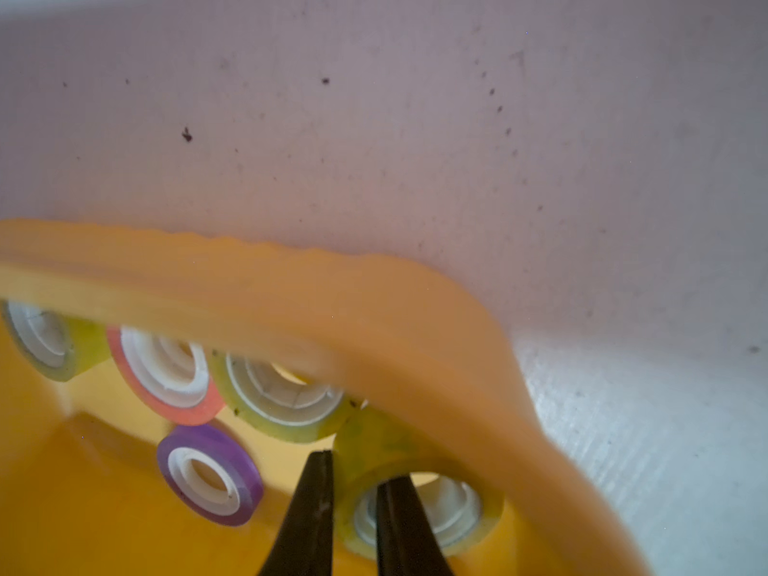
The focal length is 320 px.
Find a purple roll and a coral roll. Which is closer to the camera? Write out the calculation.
Purple roll: at (210, 474), depth ≈ 16.2 cm
Coral roll: at (166, 379), depth ≈ 12.7 cm
Depths: 12.7 < 16.2
Answer: coral roll
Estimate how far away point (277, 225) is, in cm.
10.5
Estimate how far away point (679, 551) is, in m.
0.096
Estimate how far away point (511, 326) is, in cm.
9.1
